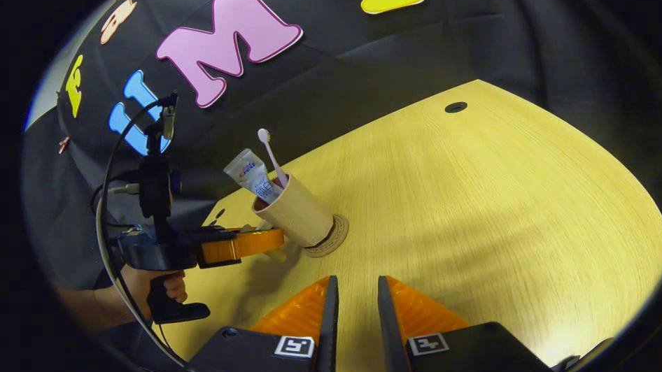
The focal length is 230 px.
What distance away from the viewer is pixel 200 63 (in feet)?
1.46

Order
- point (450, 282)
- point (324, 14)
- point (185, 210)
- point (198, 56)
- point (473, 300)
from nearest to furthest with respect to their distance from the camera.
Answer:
point (473, 300)
point (450, 282)
point (324, 14)
point (198, 56)
point (185, 210)

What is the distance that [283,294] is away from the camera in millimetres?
291

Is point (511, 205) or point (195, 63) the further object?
point (195, 63)

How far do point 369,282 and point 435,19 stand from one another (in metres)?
0.63

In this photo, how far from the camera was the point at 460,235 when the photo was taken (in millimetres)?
209

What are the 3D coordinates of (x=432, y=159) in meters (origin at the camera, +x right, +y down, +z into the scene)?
(0.165, -0.048, 0.338)

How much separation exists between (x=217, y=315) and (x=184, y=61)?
697 mm

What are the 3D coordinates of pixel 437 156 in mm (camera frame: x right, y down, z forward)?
(174, -55, 335)

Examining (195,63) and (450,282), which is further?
(195,63)

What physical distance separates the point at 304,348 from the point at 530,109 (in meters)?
0.48

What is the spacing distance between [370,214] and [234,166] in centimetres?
20.9

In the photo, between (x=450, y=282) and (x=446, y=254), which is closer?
(x=450, y=282)

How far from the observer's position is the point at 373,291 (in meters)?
0.22

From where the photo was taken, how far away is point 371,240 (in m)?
0.29

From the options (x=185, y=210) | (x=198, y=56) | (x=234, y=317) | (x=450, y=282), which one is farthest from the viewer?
(x=185, y=210)

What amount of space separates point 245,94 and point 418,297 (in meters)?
0.62

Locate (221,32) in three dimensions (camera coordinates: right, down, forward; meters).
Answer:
(-0.286, -0.431, 0.385)

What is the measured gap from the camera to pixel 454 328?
0.236 feet

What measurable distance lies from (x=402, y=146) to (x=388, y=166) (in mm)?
64

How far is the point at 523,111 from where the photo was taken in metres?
0.27

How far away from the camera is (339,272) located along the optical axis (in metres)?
0.27

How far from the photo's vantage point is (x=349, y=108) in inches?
22.94
